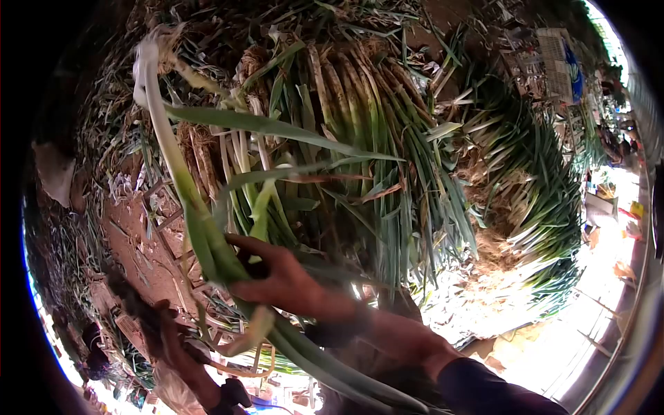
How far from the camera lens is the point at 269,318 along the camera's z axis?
0.213 meters

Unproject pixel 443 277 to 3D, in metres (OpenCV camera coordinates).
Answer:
(0.661, 0.456, 1.302)

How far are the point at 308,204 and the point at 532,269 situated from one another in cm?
154.0

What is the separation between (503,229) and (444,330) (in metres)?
1.010

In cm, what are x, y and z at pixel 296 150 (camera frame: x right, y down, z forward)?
(-15.3, -18.2, 61.2)

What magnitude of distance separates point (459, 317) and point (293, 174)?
68.93 inches

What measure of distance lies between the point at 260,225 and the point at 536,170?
1.551 meters

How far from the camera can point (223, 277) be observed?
20.8 cm

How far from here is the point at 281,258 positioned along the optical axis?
0.796 ft

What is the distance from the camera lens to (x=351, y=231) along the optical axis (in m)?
0.679

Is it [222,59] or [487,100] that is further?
[487,100]

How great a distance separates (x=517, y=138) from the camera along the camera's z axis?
96.4 centimetres

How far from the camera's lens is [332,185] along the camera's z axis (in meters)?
0.636

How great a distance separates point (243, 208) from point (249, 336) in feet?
1.717

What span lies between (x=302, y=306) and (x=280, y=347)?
6.3cm

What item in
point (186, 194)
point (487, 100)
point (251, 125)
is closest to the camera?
point (186, 194)

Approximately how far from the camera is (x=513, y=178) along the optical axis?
100.3 centimetres

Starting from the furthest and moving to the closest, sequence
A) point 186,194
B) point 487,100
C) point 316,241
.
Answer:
point 487,100
point 316,241
point 186,194

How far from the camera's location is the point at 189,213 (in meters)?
0.200

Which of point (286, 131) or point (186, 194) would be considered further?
point (286, 131)

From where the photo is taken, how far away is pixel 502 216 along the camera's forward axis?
3.407ft

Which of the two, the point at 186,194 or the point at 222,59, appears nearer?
the point at 186,194

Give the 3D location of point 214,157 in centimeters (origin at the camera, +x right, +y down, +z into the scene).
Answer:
(-47.5, -19.1, 64.0)
